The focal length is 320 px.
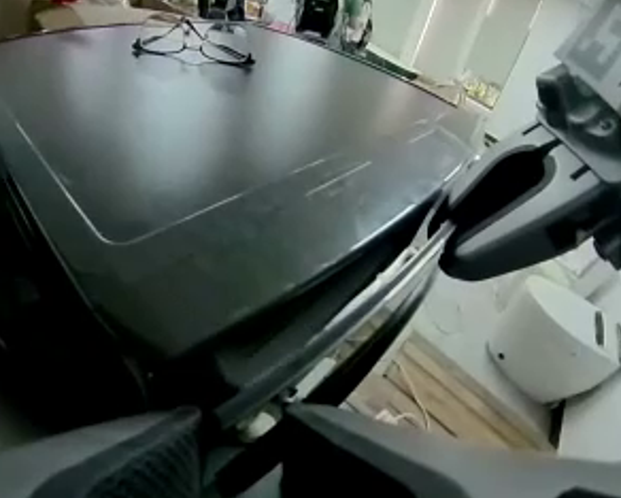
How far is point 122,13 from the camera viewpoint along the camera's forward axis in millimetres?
541

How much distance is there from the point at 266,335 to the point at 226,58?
0.351 m

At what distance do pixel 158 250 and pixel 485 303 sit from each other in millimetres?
2280

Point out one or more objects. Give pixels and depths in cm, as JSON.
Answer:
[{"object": "washing machine", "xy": [192, 167], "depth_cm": 15.9}]

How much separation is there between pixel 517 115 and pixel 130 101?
19.782 ft

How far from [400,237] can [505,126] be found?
594.6 centimetres

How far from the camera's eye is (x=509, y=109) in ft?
15.578

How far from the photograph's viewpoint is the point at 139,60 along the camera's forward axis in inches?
10.79

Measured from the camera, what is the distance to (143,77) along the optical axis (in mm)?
240

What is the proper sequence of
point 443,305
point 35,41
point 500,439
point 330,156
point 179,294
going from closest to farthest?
1. point 179,294
2. point 330,156
3. point 35,41
4. point 500,439
5. point 443,305

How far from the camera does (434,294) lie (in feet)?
6.283

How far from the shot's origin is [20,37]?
27.6 cm

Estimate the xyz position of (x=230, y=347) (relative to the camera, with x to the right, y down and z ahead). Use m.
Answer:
(-0.028, 0.036, 0.110)

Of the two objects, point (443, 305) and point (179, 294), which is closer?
point (179, 294)

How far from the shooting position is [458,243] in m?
0.190

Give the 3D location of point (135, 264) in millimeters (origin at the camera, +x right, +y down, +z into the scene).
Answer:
(-63, 6, 103)

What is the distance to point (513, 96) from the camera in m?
4.655

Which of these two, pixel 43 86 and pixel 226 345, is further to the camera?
pixel 43 86
